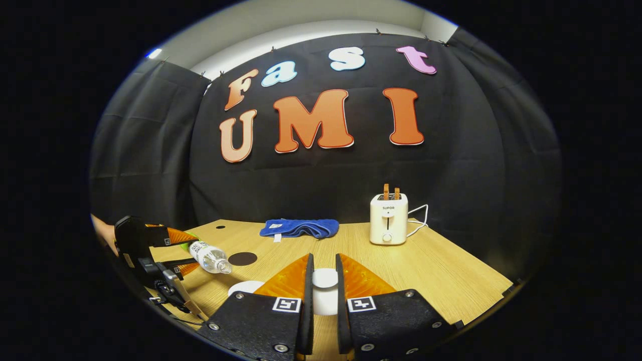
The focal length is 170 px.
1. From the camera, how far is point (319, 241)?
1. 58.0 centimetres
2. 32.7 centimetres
1.
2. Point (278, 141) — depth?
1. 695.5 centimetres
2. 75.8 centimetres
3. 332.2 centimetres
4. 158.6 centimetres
2.
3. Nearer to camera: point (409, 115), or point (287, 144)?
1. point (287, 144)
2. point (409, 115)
2.
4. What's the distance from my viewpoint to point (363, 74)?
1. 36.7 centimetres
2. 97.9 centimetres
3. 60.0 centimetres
3.
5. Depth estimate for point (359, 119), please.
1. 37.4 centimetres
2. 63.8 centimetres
2.
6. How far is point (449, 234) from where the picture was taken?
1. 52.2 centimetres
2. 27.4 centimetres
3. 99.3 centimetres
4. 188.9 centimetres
1.
